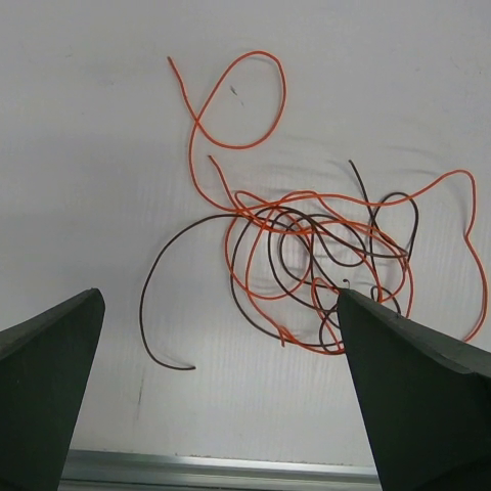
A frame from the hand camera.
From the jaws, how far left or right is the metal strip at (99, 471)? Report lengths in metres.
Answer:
0.081 left
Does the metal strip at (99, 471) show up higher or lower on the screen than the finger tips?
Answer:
lower
